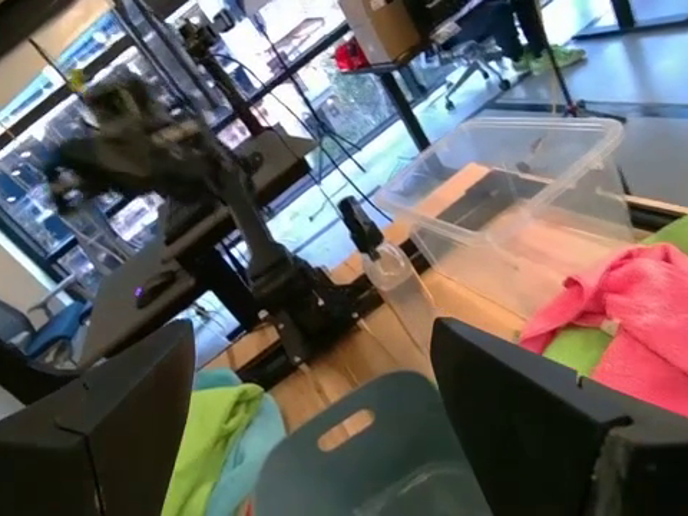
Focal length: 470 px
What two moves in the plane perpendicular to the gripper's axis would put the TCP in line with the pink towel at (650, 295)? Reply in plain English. It's 305 mm to the right and 111 mm down in the gripper's frame.
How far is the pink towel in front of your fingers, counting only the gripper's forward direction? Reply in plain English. The pink towel is 257 mm ahead.
